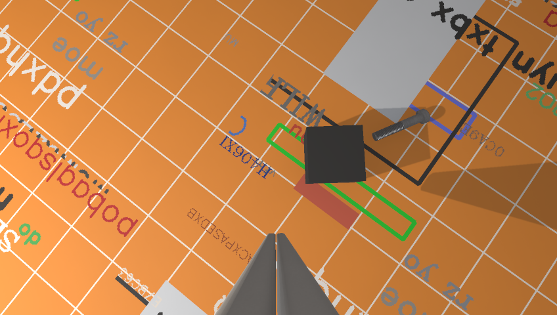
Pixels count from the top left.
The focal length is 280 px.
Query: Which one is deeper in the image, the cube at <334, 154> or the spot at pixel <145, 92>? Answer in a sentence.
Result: I'd go with the spot at pixel <145, 92>.
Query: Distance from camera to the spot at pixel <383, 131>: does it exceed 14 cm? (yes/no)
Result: yes
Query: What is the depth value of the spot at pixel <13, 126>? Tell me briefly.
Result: Estimated at 25.8 cm.
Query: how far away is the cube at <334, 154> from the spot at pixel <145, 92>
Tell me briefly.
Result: About 18.3 cm, straight-line.
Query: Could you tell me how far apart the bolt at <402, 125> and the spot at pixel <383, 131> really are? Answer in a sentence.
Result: It's about 1.8 cm.
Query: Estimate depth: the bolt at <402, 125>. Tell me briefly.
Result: Maybe 23.4 cm.
